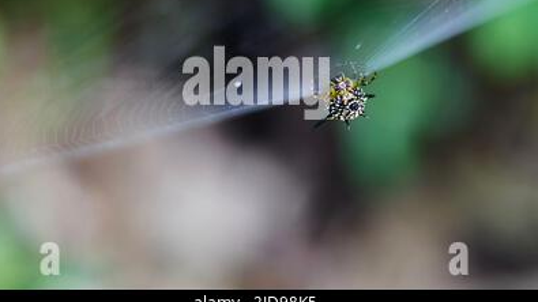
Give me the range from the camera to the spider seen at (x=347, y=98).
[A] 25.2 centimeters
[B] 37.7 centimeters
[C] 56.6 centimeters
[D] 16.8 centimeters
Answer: D
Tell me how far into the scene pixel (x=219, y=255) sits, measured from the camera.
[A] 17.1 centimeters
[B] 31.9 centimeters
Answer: A
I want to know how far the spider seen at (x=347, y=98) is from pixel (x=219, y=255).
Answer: 3.1 centimeters
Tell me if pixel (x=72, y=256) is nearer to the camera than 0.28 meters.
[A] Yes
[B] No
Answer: A
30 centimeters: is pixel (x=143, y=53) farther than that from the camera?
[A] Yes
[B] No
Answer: B
